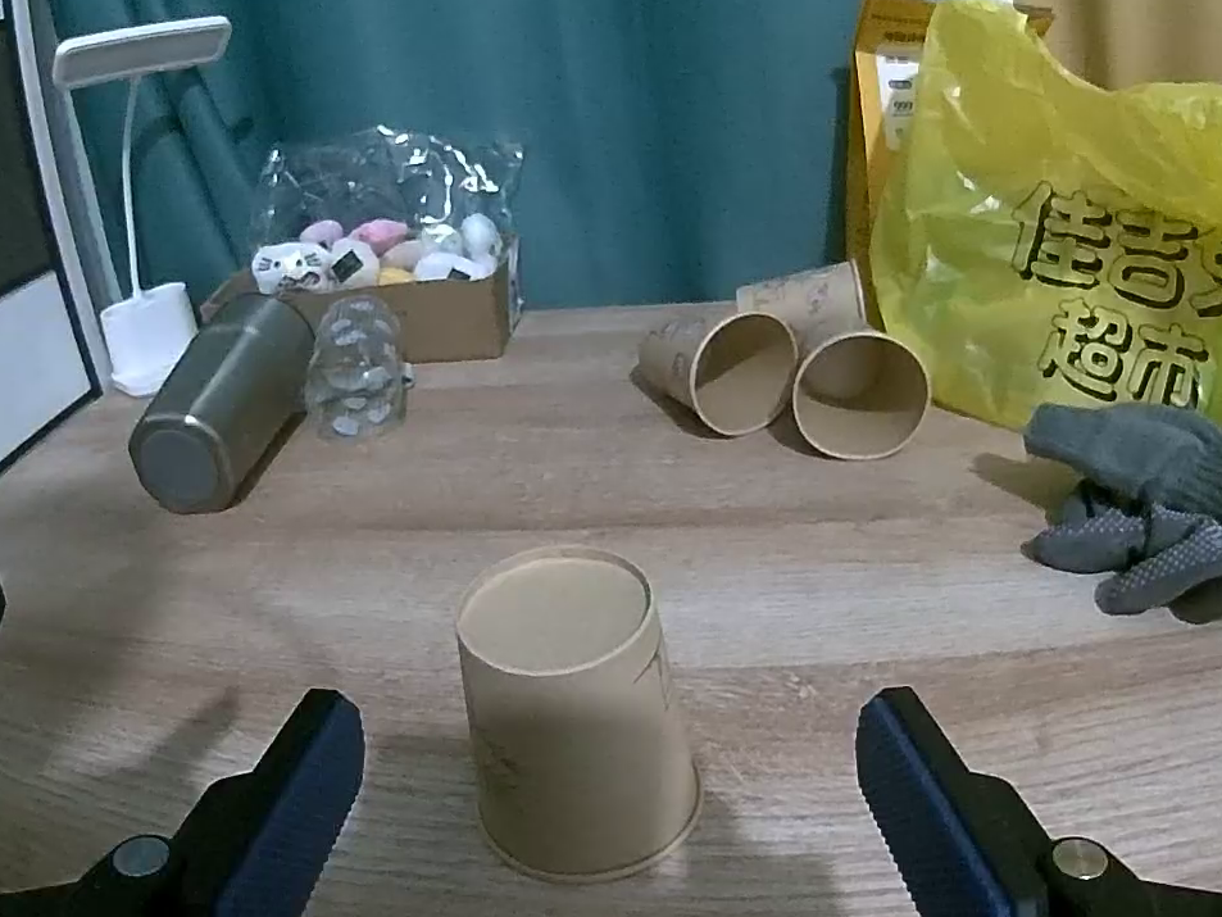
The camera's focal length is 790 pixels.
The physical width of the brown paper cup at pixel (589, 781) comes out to 5.4 cm.
